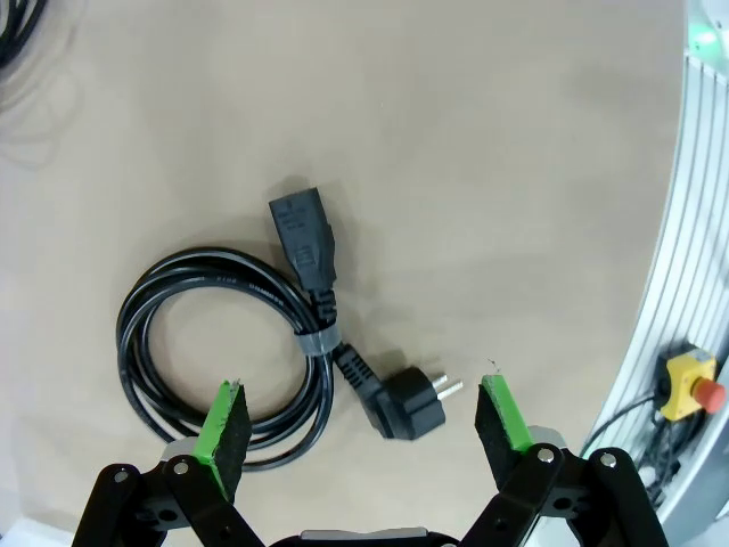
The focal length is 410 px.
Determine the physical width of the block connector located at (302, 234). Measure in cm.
2

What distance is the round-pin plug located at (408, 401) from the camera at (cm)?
20

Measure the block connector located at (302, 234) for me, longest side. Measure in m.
0.06

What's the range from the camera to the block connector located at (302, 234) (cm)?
18

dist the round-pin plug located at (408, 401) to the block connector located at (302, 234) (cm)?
10

